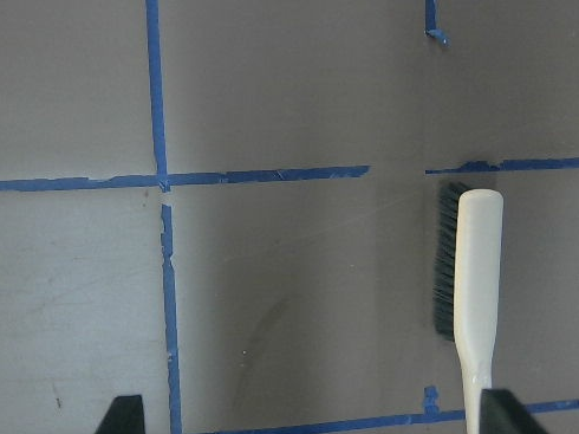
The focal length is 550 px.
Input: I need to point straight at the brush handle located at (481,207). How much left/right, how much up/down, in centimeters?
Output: right by 16.6 centimetres, up by 2.6 centimetres
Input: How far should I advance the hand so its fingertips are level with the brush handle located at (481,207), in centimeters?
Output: 30.5 centimetres
